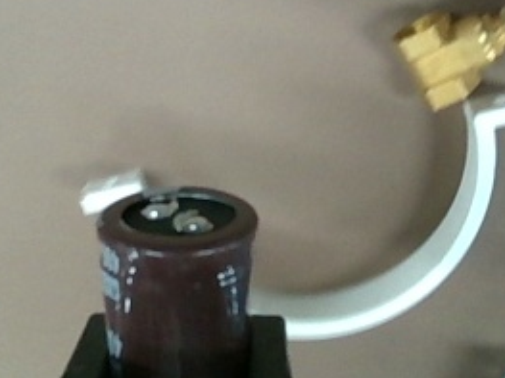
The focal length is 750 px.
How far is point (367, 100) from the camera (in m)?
0.334
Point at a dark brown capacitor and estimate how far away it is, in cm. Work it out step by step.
Position in the image: (169, 344)
Edges: (112, 363), (250, 363)
Apparent size = 250 - 112 = 138 px
True size ~ 2.5 cm
Depth = focal length * true size / apparent size = 750 * 2.5 / 138 = 13.6 cm
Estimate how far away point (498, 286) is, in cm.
35.4
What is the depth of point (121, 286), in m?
0.130
